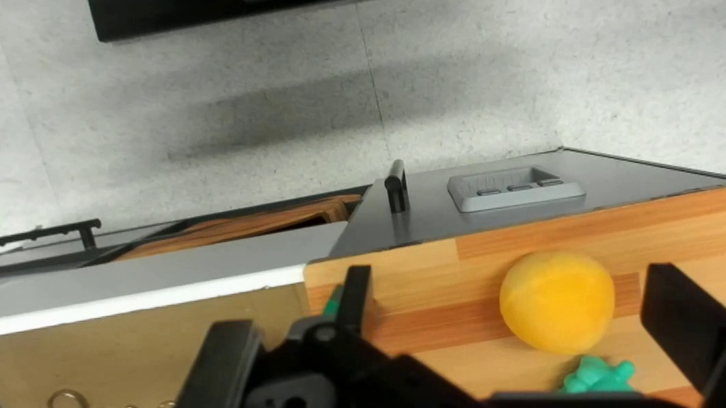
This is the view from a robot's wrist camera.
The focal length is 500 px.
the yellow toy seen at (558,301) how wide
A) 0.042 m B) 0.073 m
B

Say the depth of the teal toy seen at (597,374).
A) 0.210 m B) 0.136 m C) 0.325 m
C

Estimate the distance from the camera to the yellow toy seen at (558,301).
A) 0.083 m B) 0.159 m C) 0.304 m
C

